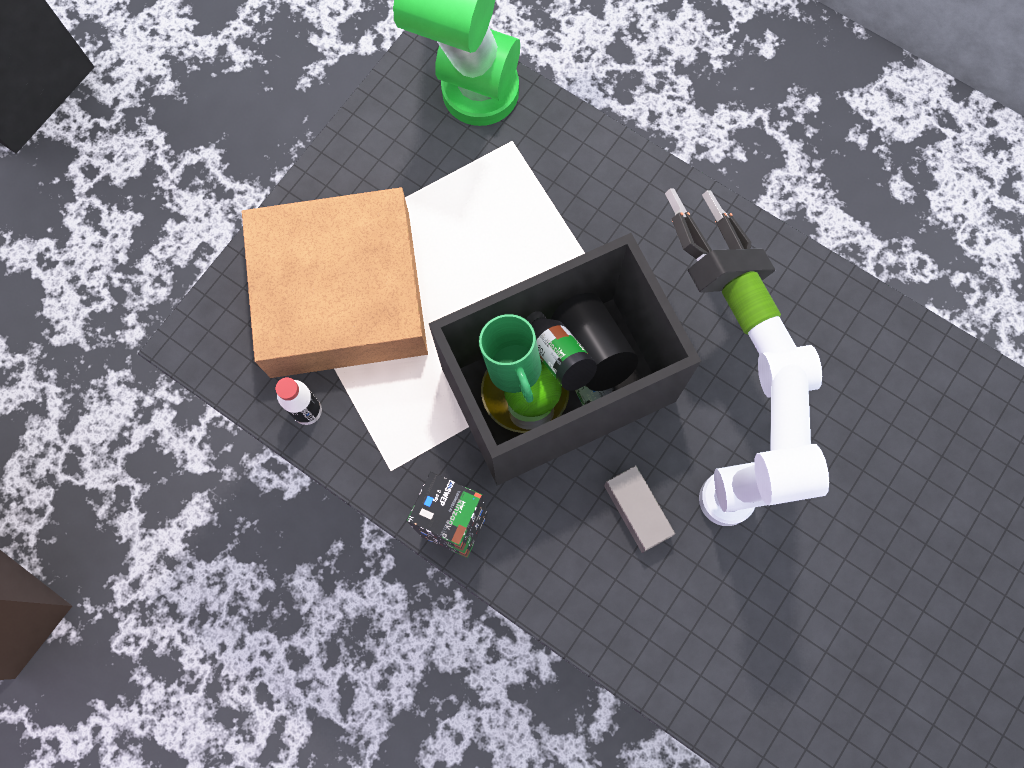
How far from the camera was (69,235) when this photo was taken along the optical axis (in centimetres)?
252.8

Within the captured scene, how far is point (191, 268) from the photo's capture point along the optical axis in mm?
2500

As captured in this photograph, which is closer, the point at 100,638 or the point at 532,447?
the point at 532,447

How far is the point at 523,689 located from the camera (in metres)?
2.224

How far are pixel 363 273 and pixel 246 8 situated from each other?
63.59 inches

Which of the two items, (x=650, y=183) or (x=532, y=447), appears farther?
(x=650, y=183)

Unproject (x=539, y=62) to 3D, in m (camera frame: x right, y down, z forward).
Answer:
(0.075, -0.871, 2.643)

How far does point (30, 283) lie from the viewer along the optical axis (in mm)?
2494

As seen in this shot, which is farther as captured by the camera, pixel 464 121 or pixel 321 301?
pixel 464 121

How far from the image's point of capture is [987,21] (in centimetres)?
239.4

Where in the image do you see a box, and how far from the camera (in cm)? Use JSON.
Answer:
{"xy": [333, 283], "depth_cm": 143.8}

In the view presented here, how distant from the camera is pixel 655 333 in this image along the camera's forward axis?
1374 mm

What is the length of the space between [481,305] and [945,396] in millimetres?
732

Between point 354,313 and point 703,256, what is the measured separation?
1.663 feet

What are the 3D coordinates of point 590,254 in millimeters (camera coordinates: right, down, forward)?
(105, -174, 1309)

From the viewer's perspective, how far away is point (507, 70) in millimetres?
1514

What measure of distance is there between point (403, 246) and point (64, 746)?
1.528 metres

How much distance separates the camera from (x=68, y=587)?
229.5 cm
